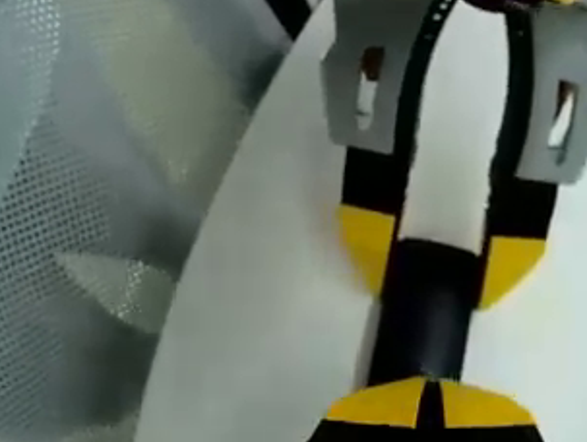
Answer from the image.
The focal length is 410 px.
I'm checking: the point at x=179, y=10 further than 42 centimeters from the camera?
No.
